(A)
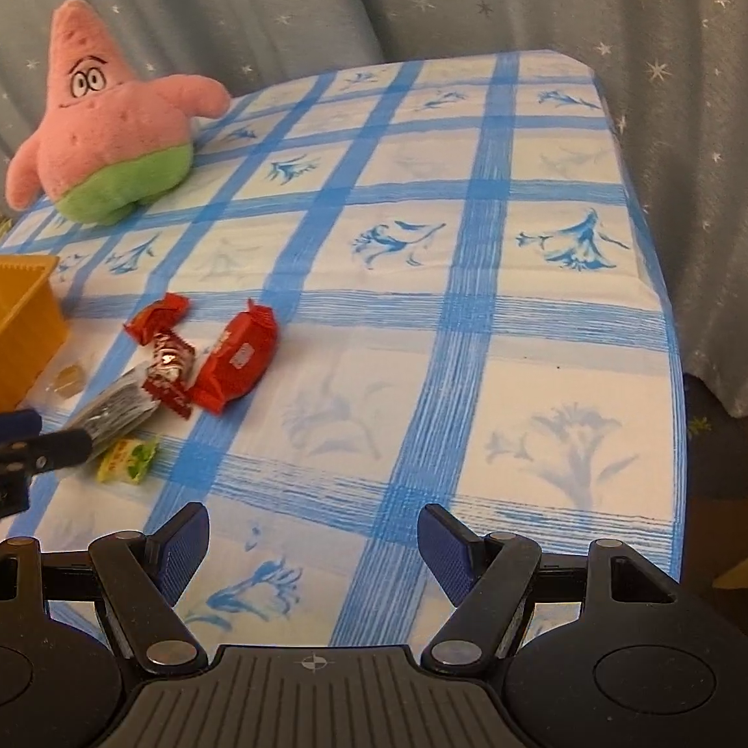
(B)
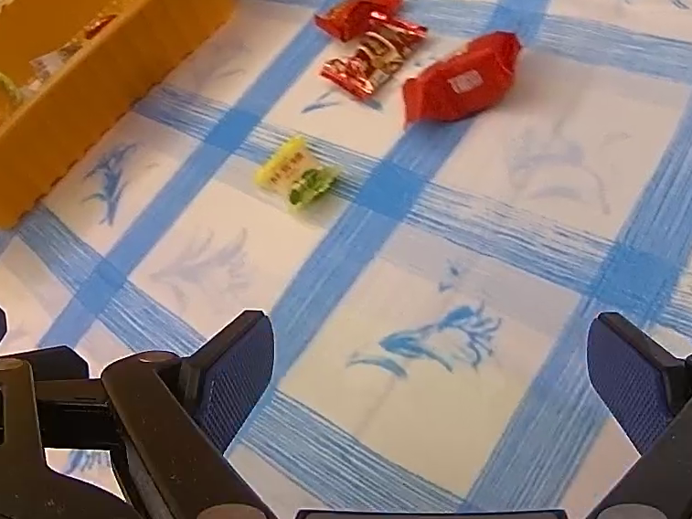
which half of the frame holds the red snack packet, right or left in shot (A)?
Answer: left
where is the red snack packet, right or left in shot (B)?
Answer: right
